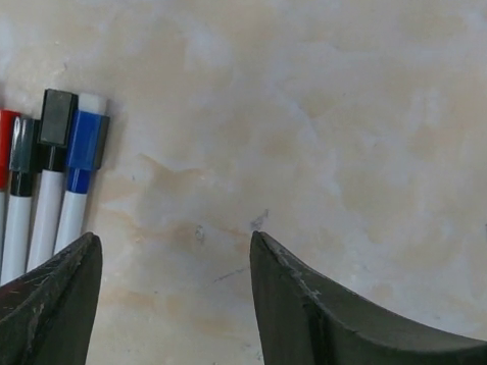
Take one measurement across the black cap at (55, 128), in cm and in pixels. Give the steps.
Physical span ≈ 3.3 cm
Edges: (48, 170), (62, 90)
Span in the image = √((62 - 48)² + (170 - 90)²) = 81 px
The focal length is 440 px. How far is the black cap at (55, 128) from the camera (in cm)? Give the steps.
Distance = focal length × physical span / span in the image = 440 × 3.3 / 81 = 17.9 cm
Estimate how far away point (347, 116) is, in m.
0.180
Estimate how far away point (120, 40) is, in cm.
18.7
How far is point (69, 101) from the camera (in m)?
0.179
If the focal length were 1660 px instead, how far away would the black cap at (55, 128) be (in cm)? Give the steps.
Distance = focal length × physical span / span in the image = 1660 × 3.3 / 81 = 67.6 cm
